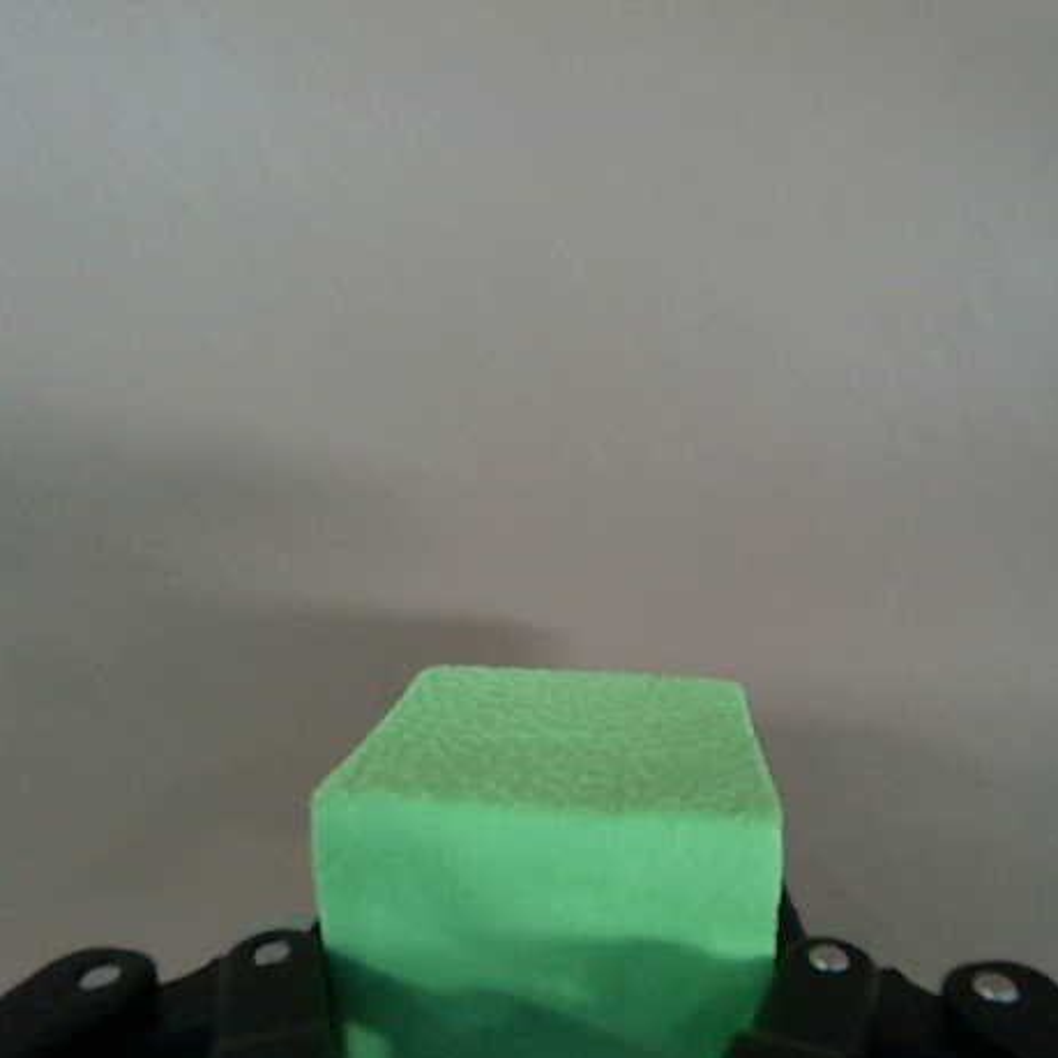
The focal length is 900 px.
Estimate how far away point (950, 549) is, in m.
0.264
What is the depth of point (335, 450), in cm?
24.8
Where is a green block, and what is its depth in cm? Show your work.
Location: (549, 847)
Opposite edges: (316, 886), (780, 886)
Apparent span = 780 − 316 = 464 px
Real span ≈ 5.7 cm
Distance from the camera = focal length × real span / apparent span = 900 × 5.7 / 464 = 11.1 cm
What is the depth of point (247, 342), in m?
0.241
